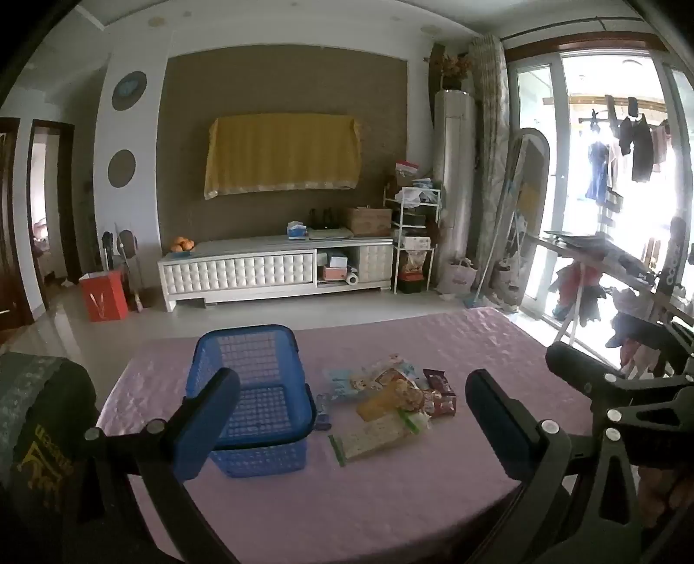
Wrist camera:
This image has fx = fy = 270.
the pink cloth at pixel (391, 499) depth from viewpoint (metres): 0.3
the white TV cabinet at pixel (278, 269) or the surface at (455, 372) farther away: white TV cabinet at pixel (278, 269)
the blue plastic basket at pixel (252, 399) depth value (metres): 0.5
